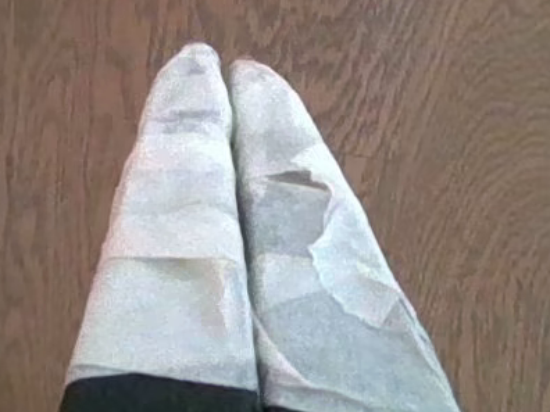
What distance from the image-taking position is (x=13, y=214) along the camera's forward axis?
597mm

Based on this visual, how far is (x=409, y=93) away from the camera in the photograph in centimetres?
65.9

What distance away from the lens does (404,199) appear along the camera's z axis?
0.656 metres

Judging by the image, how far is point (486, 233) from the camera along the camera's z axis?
0.668 metres

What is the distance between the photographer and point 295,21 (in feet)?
2.108

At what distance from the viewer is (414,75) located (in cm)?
66.0

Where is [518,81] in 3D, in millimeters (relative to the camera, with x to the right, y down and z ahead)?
(174, -93, 677)

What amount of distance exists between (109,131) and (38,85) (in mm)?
59

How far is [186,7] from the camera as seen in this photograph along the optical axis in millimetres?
626

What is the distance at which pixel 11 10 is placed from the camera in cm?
60.0

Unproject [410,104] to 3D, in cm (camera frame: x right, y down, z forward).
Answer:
(9.5, -7.4, 65.9)

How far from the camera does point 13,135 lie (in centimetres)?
59.8

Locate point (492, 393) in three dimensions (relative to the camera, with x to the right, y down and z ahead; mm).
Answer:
(148, 129, 664)
